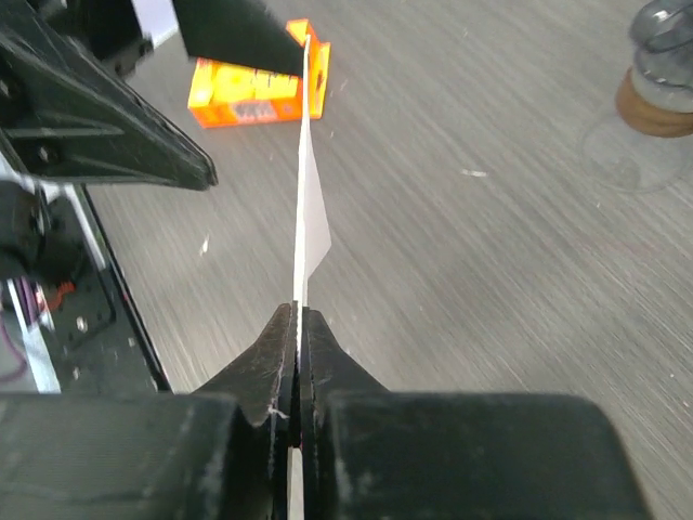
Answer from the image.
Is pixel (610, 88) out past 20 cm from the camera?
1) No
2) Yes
2)
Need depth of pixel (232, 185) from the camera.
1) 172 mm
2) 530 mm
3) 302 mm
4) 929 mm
2)
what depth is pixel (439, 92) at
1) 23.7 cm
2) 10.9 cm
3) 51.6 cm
3)
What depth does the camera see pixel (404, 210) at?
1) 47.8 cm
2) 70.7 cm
1)
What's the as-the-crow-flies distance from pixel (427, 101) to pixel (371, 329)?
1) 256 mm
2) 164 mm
1)
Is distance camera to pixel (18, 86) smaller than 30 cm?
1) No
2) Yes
2)
